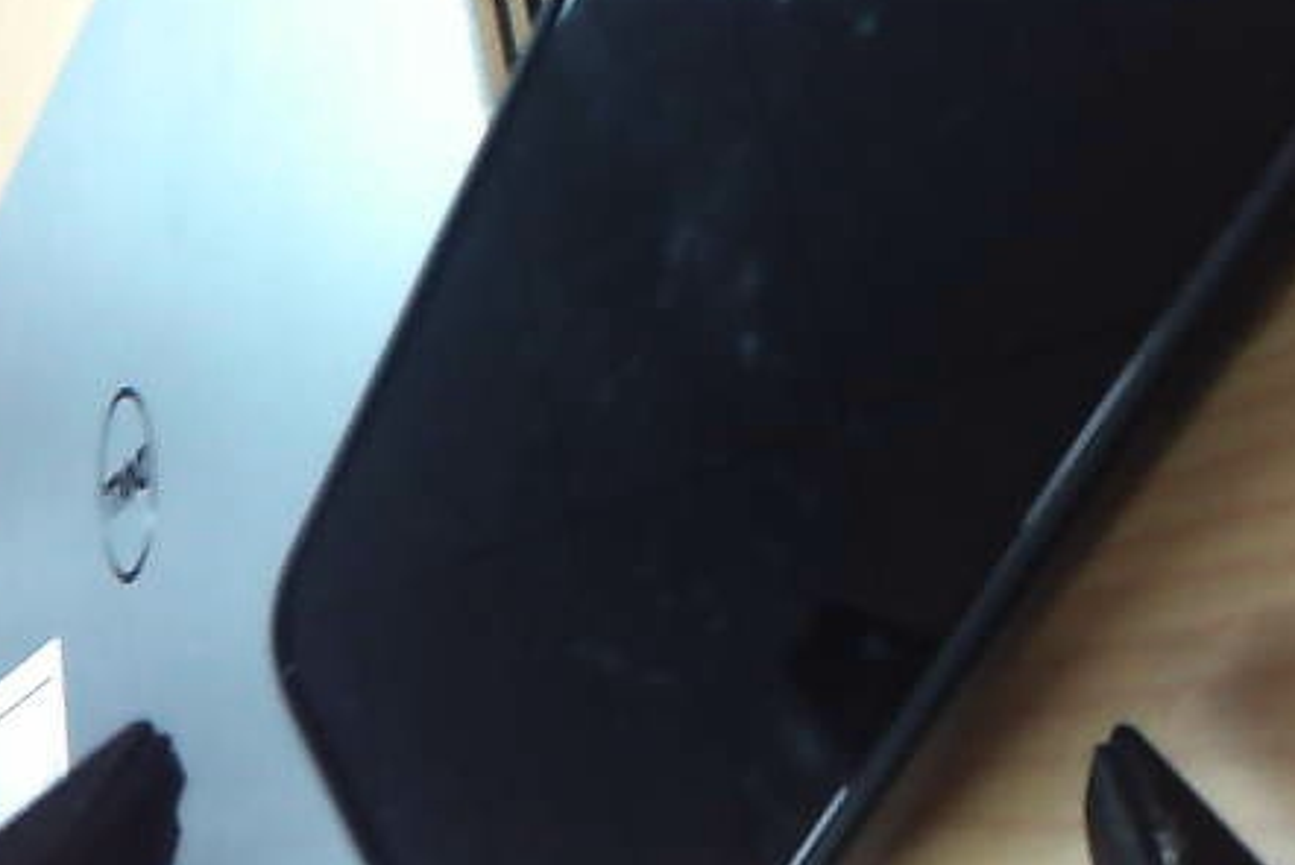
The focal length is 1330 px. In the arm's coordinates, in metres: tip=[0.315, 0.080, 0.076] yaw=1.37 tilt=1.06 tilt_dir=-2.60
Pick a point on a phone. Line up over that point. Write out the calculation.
Phone: pixel (985, 145)
Spot straight below the gripper: (848, 742)
Error right in the image ≈ 0.014 m
Error up in the image ≈ 0.048 m
Image right, in the arm's axes = (cos(yaw), sin(yaw)) = (cos(1.37), sin(1.37)) = (0.199, 0.980)
Image up, in the arm's axes = (-sin(yaw), cos(yaw)) = (-0.980, 0.199)
Move = error right · image right + error up · image up = 0.014 · (0.199, 0.980) + 0.048 · (-0.980, 0.199) = (-0.044, 0.023) m
Goal = tip + move = (0.315, 0.080) + (-0.044, 0.023) = (0.271, 0.103) m
Distance to move = √((-0.044)² + 0.023²) = 0.050 m
Lined up before the move (within 0.02 m)? 0.050 ≥ 0.02, so no
